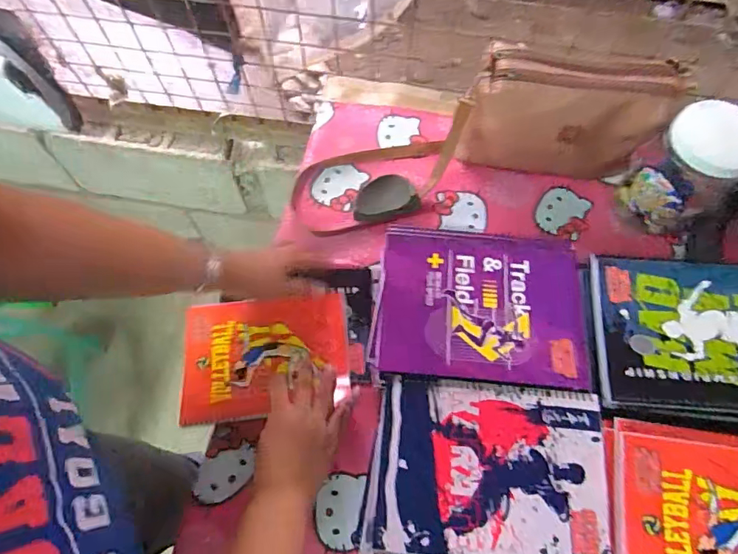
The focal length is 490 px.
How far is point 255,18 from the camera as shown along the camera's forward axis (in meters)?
0.727

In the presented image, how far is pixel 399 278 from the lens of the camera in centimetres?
50.3

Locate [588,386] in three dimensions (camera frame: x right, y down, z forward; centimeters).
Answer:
(20.6, 10.3, 45.9)

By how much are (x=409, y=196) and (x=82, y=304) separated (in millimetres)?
1017

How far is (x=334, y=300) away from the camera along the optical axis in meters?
0.615

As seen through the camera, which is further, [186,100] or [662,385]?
[186,100]

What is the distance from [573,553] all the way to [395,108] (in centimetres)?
60.6

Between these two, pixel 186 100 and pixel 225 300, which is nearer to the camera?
pixel 225 300

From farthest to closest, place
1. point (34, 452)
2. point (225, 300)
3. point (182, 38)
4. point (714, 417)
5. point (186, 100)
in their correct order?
1. point (186, 100)
2. point (182, 38)
3. point (225, 300)
4. point (714, 417)
5. point (34, 452)

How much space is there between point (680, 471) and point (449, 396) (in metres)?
0.211

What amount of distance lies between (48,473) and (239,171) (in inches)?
32.06

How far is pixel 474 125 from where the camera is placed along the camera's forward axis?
0.646m

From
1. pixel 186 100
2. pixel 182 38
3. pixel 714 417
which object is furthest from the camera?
pixel 186 100

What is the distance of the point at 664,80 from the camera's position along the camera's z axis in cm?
56.1

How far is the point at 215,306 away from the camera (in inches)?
24.28

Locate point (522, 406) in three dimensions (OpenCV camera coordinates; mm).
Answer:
(142, 120, 453)

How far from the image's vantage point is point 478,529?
0.415m

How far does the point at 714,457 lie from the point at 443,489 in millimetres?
244

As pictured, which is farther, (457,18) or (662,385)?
(457,18)

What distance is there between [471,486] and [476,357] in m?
0.114

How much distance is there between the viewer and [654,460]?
17.18 inches

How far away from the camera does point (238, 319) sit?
61.4 cm

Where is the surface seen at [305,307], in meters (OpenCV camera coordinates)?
(-0.079, 0.038, 0.615)
